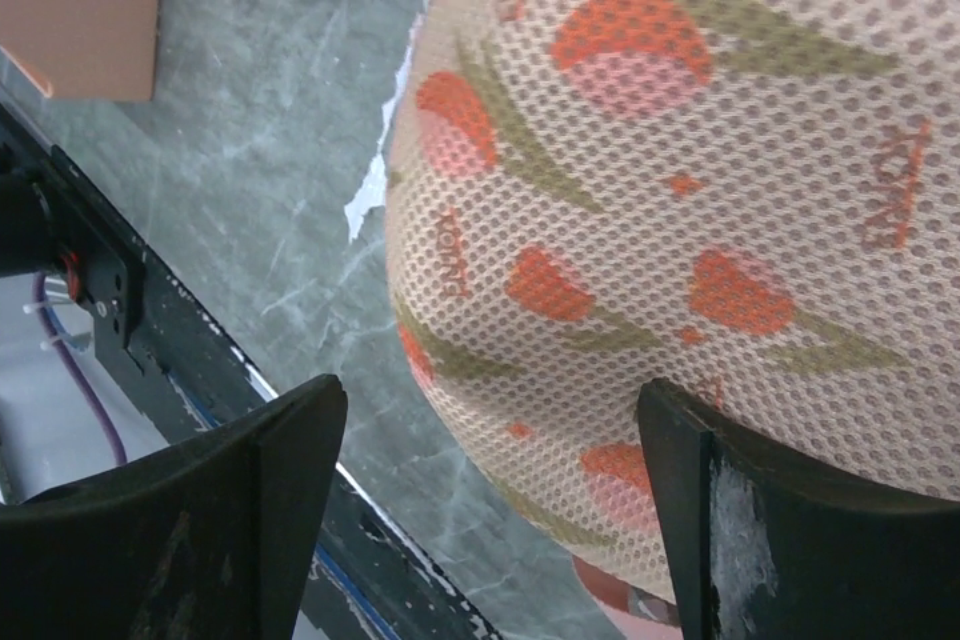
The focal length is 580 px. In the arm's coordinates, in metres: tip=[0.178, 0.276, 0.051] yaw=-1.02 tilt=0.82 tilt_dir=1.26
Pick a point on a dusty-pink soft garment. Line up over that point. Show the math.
Dusty-pink soft garment: at (728, 192)
Going straight down, the gripper lands at: (499, 385)
Offset right in the picture ≈ 0.053 m
Offset up in the picture ≈ 0.052 m
Picture right, in the arm's axes = (cos(yaw), sin(yaw)) = (cos(-1.02), sin(-1.02)) = (0.523, -0.852)
Picture up, in the arm's axes = (-sin(yaw), cos(yaw)) = (0.852, 0.523)
Move = offset right * picture right + offset up * picture up = 0.053 * (0.523, -0.852) + 0.052 * (0.852, 0.523) = (0.072, -0.018) m
Goal = tip + move = (0.178, 0.276) + (0.072, -0.018) = (0.250, 0.258) m
Length of the move = sqrt(0.072^2 + (-0.018)^2) = 0.074 m
Lined up already (within 0.02 m)? 0.074 >= 0.02, so no
